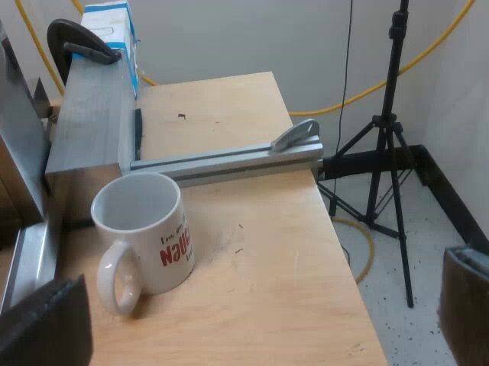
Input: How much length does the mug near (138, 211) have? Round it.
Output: 12 centimeters
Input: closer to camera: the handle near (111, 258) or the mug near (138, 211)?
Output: the handle
